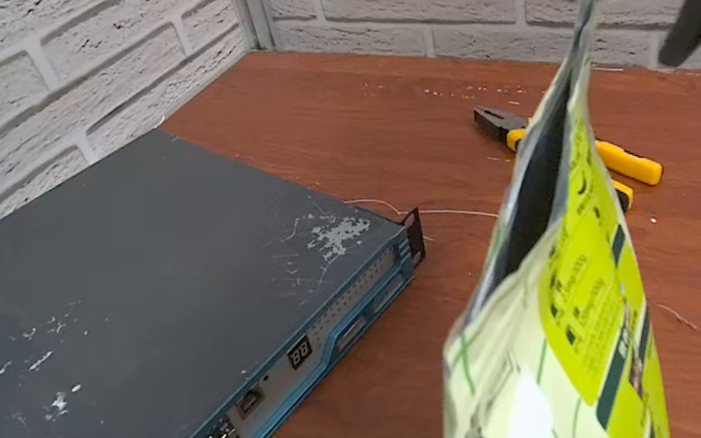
Compute the depth of the point at (285,218) in camera coordinates. Answer in a sentence.
=> That's 42.2 cm.
Less than 34 cm from the camera: is that where the point at (47,112) is? Write 1 for yes and 0 for no.
=> 0
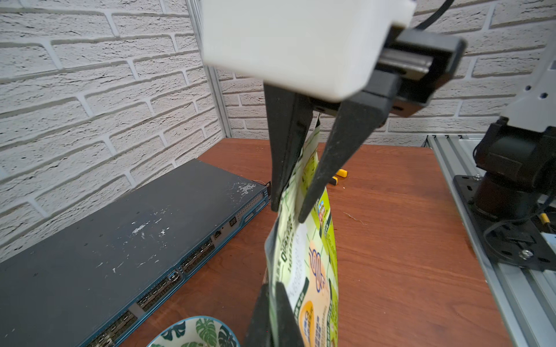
Compute the depth of the point at (477,183) in camera coordinates. Answer in a sentence.
=> That's 38.8 cm.
Less than 20 cm from the camera: is that where the point at (475,12) is? Write 1 for yes and 0 for no.
=> 0
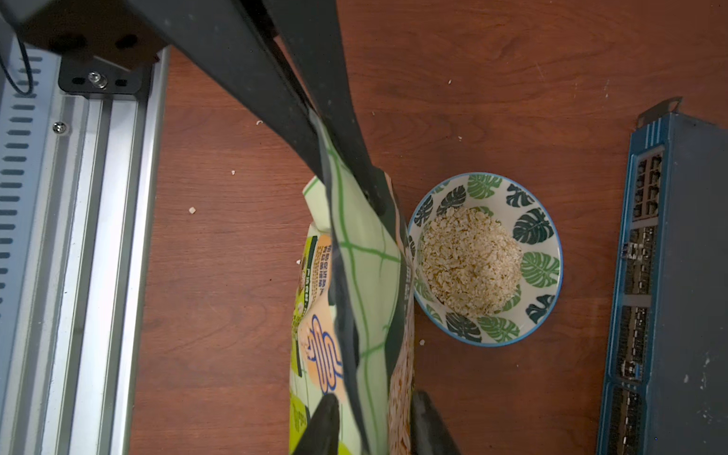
Compute the depth of the point at (274,12) in camera coordinates. Answer in a sentence.
=> That's 7.9 cm.
Less than 4 cm from the camera: is that where the point at (341,268) is? Write 1 for yes and 0 for no.
=> 0
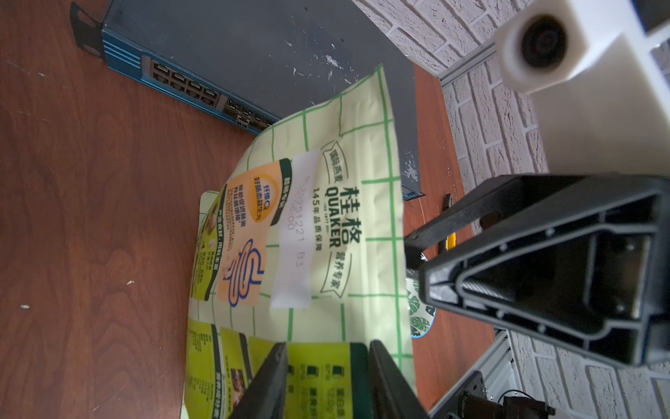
Compute the depth of the point at (236,74) in camera coordinates. Answer in a sentence.
=> That's 24.6 cm.
Less than 15 cm from the camera: is that where the point at (400,300) is? Write 1 for yes and 0 for no.
=> 1
